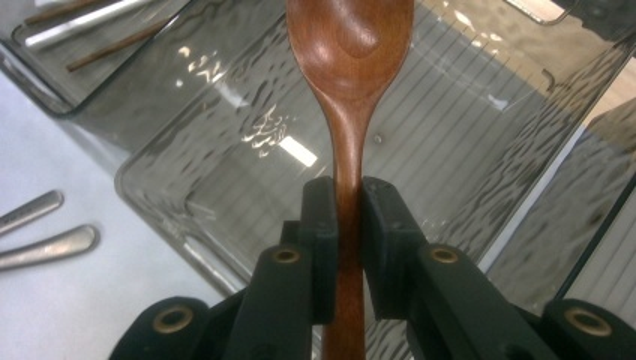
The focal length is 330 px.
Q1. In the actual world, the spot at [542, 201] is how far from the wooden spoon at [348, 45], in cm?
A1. 20.9

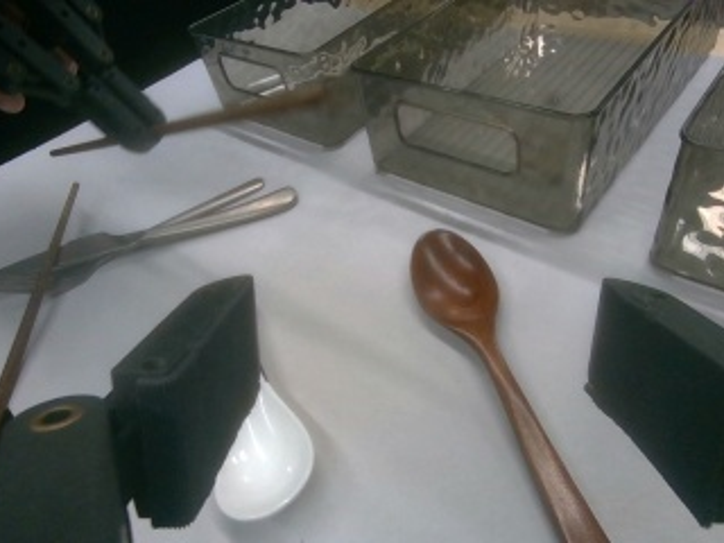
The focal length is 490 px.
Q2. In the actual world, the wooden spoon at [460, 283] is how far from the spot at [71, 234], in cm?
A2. 29.9

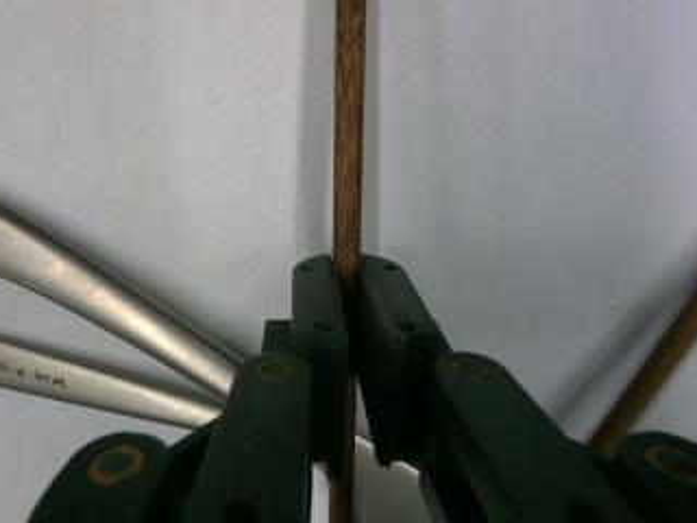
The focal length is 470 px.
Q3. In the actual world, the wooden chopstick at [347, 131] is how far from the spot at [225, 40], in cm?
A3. 3.5

